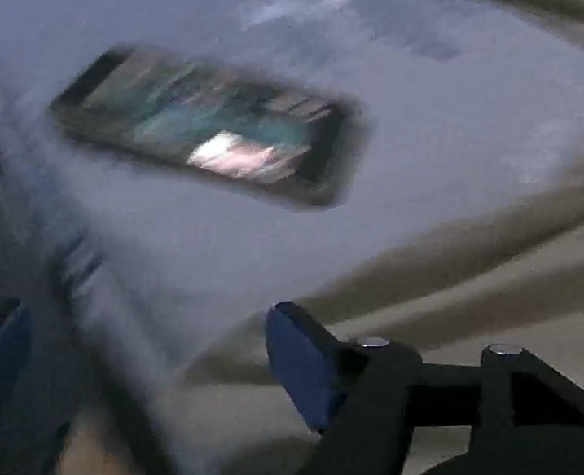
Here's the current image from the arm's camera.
Operator: Calculate the distance from the phone at 209,126 to the blue-sheeted bed at 238,12. Give it in inches.
Robot: Around 5.2 inches.
Operator: Find the distance between the point at 99,73 and the camera. Give it in inches.
Robot: Around 14.0 inches.
Operator: What distance is the blue-sheeted bed at 238,12 from the camera at in inches?
Robot: Around 16.4 inches.
Operator: distance camera the point at 222,405
Give it in inches.
Robot: Around 9.3 inches.
